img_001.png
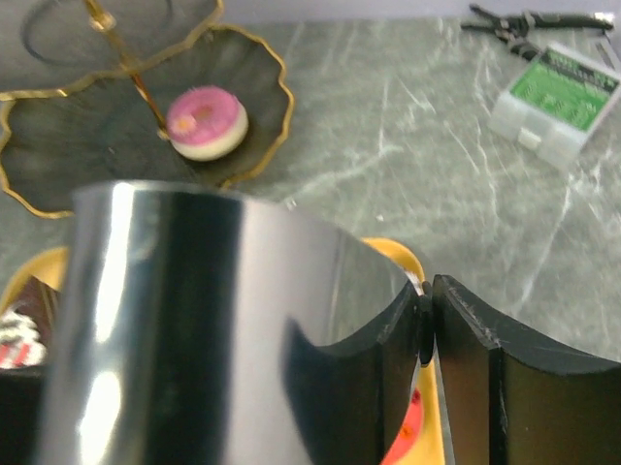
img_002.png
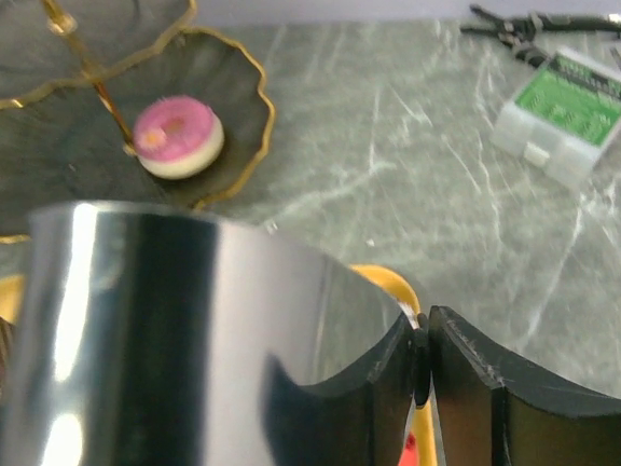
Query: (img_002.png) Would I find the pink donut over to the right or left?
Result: left
